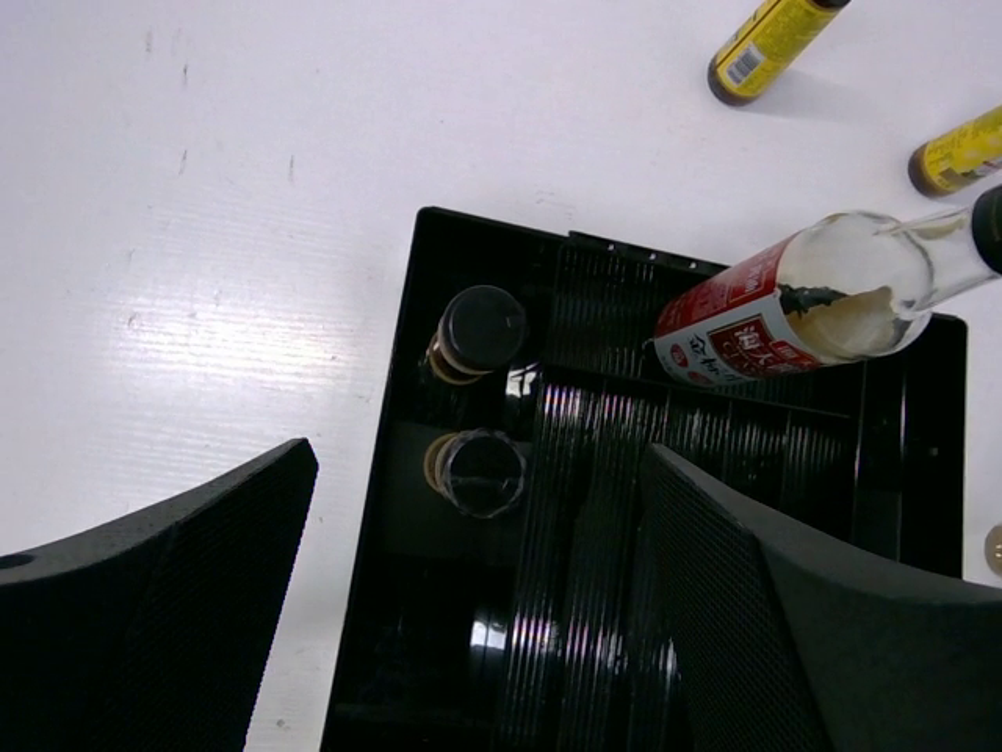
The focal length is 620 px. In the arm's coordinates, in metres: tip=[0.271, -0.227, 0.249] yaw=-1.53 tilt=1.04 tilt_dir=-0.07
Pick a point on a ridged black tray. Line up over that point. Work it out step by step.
Ridged black tray: pixel (506, 633)
Spot straight below the gripper: (421, 461)
Offset right in the image ≈ 0.055 m
Offset up in the image ≈ -0.101 m
Image right, in the arm's axes = (cos(yaw), sin(yaw)) = (cos(-1.53), sin(-1.53)) = (0.041, -0.999)
Image up, in the arm's axes = (-sin(yaw), cos(yaw)) = (0.999, 0.041)
Move = offset right × image right + offset up × image up = 0.055 × (0.041, -0.999) + (-0.101) × (0.999, 0.041) = (-0.099, -0.059) m
New position = tip + move = (0.271, -0.227) + (-0.099, -0.059) = (0.172, -0.286) m
Distance to move = √((-0.099)² + (-0.059)²) = 0.115 m
Lined up before moving (within 0.02 m)? 0.115 ≥ 0.02, so no
